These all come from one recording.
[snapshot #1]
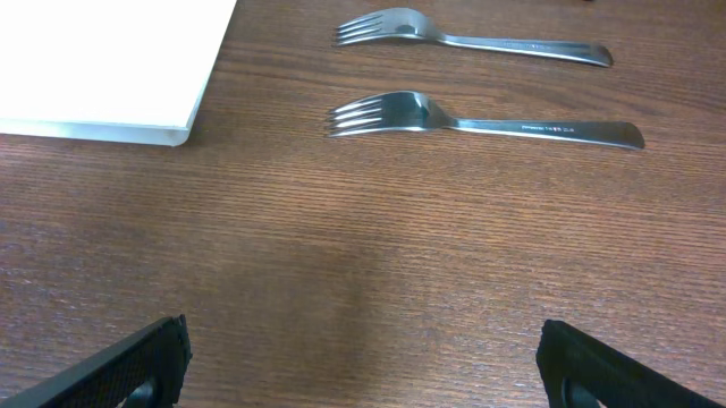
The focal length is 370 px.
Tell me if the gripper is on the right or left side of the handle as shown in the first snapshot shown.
left
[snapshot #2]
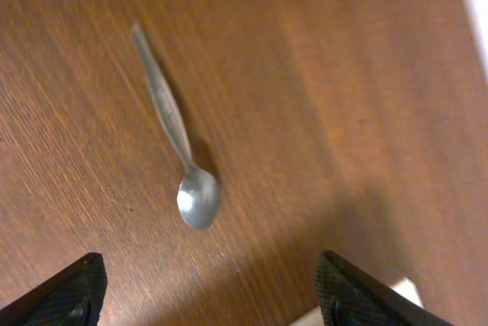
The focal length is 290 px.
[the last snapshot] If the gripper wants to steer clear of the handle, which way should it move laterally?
right
